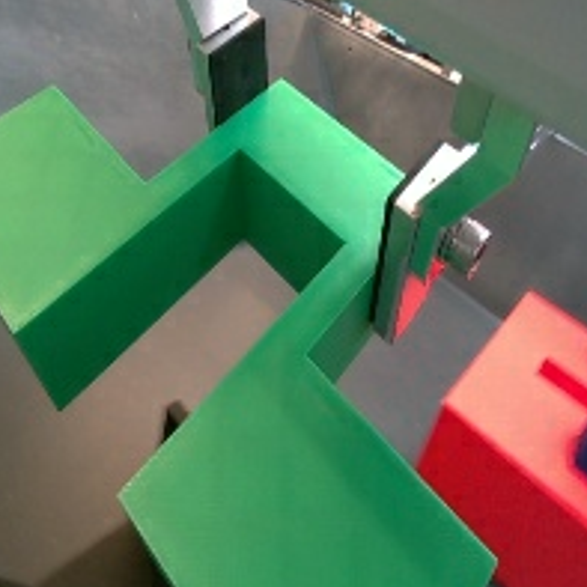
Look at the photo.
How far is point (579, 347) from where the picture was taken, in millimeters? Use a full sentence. The distance from the camera to point (579, 347) is 364 mm.
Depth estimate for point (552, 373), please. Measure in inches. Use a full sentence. Point (552, 373) is at a depth of 12.9 in.
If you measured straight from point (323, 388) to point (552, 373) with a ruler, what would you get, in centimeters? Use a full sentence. A straight line from point (323, 388) to point (552, 373) would be 29.1 cm long.
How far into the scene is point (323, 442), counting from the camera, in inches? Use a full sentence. Seen from the camera, point (323, 442) lies at a depth of 3.7 in.
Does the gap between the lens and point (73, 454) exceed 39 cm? no
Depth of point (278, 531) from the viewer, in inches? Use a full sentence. The estimated depth of point (278, 531) from the camera is 3.3 in.
